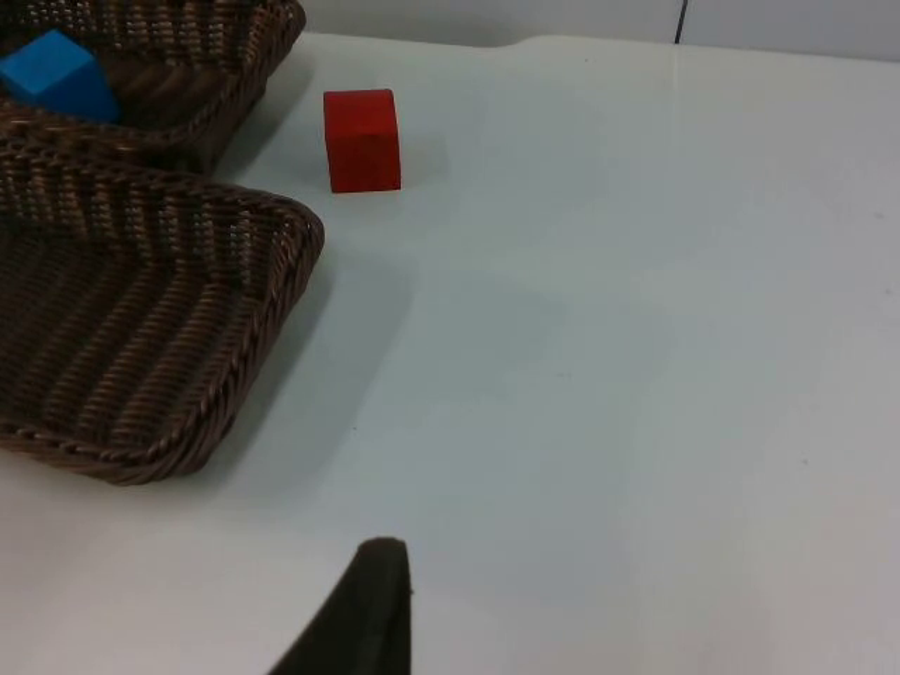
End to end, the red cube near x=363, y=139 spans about 6.7 centimeters.
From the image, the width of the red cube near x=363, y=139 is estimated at 4.8 centimeters.
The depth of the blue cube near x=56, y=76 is 56.8 centimeters.
